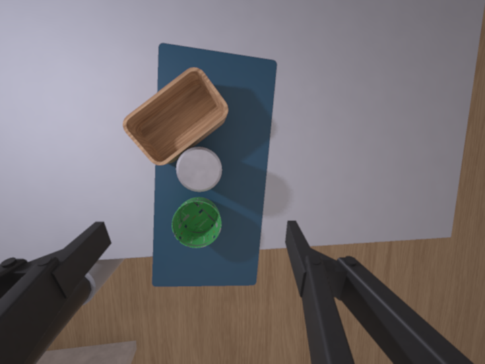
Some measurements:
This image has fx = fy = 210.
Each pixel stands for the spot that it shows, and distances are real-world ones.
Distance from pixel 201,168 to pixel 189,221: 7 inches
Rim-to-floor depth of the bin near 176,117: 3 inches
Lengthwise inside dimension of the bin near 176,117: 6 inches
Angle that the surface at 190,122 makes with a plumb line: 90 degrees
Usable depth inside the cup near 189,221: 3 inches
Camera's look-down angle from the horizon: 79 degrees
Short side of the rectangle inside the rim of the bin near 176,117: 3 inches
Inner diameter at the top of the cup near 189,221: 3 inches
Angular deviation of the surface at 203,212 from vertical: 90 degrees
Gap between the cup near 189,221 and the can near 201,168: 1 inch
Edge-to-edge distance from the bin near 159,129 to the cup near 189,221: 3 inches
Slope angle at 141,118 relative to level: 90 degrees
